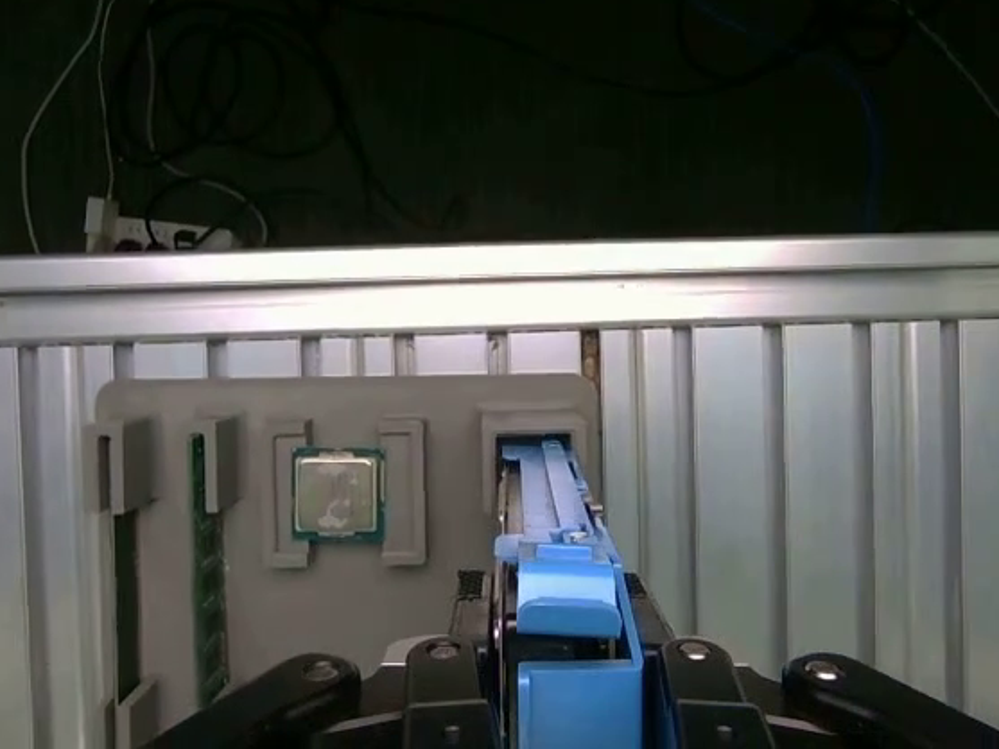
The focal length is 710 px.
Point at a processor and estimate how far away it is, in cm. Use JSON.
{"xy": [338, 491], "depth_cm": 28.1}
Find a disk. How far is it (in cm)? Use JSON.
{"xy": [544, 506], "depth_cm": 18.2}
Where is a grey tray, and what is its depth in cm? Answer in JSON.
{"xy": [158, 409], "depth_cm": 28.7}
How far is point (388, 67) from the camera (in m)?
1.122
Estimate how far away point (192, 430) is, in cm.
26.8
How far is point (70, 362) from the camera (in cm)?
29.6
